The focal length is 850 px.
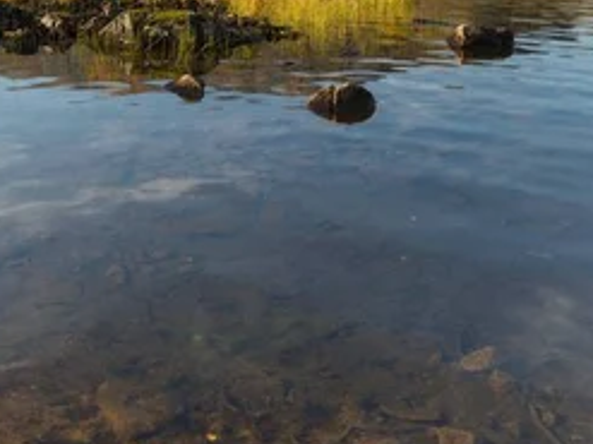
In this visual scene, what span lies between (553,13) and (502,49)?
1101cm

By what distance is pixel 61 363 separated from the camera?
282 inches

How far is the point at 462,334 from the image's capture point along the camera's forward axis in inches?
314

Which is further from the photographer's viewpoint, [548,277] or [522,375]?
[548,277]

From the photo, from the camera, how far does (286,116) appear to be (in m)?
16.1

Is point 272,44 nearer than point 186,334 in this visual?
No

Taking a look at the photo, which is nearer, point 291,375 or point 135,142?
point 291,375

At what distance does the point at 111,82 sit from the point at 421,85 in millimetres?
7097

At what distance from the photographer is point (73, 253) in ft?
30.9

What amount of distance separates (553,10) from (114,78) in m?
21.3

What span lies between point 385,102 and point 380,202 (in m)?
6.57

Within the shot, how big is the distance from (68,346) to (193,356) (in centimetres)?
112

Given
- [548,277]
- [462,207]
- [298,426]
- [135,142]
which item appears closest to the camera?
[298,426]

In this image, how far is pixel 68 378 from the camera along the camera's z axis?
695 cm

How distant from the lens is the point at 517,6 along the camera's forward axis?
120 feet

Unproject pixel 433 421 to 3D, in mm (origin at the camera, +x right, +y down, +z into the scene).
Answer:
(996, 1471, 6654)

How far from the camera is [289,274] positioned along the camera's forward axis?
9082 millimetres

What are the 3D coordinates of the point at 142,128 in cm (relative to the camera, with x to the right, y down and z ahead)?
(-278, -169, 1507)

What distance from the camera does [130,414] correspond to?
653 centimetres

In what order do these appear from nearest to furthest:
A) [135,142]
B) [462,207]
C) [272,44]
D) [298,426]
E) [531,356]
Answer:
[298,426] → [531,356] → [462,207] → [135,142] → [272,44]

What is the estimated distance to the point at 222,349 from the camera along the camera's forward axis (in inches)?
296

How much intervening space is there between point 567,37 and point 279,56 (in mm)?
9883

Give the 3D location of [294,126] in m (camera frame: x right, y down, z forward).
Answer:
(-0.06, -1.75, 15.38)
